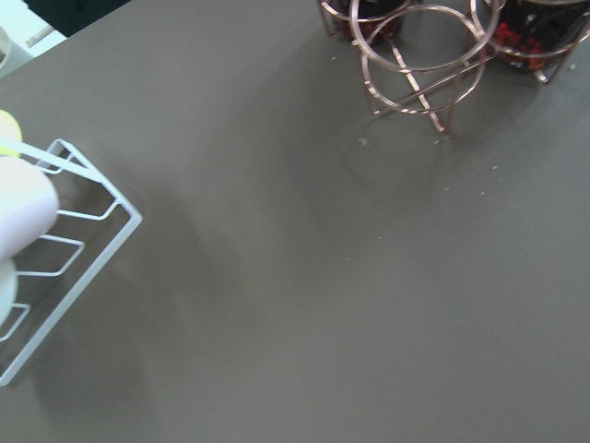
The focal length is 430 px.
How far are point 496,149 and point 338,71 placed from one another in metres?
0.153

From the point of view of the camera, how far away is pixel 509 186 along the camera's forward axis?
33.9 centimetres

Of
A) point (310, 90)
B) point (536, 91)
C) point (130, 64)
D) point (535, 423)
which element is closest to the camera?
point (535, 423)

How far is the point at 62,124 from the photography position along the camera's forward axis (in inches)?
18.04

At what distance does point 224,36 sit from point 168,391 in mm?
341

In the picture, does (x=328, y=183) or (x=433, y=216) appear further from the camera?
(x=328, y=183)

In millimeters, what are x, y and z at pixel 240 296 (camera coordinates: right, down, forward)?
(-49, 64, 378)

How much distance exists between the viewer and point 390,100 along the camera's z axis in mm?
375

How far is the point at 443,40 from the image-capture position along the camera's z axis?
1.216 feet

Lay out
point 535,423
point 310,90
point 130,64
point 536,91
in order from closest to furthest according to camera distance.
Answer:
1. point 535,423
2. point 536,91
3. point 310,90
4. point 130,64

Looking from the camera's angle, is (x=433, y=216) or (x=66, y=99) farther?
(x=66, y=99)

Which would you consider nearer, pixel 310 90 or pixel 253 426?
pixel 253 426

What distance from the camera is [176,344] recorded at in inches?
15.17

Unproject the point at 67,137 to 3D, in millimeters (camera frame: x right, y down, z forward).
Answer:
(-241, -91, 454)

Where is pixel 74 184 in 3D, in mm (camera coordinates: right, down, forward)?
(-227, -41, 440)

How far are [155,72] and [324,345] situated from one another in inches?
12.49

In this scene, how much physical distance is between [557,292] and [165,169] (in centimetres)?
35.2

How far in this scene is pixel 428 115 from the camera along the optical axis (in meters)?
0.364

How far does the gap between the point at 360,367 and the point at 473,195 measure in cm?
16.5

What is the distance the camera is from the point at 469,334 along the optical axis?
12.91 inches

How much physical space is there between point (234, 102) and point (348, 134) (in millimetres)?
116

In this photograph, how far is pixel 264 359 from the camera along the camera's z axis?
1.193 ft

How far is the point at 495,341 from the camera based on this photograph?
0.323 metres
